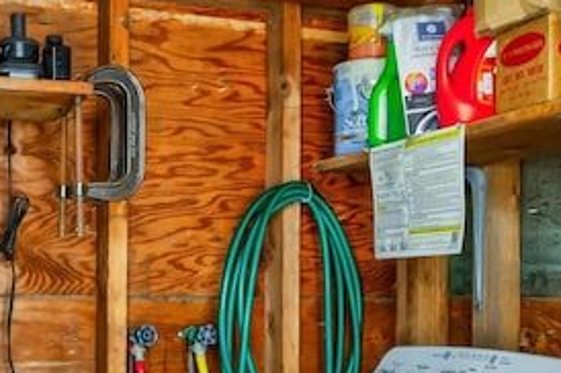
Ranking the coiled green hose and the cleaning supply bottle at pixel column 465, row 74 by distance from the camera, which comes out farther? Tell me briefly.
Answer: I think the coiled green hose.
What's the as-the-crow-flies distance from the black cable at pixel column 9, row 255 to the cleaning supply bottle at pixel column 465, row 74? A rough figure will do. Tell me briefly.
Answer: I'd say 3 ft.
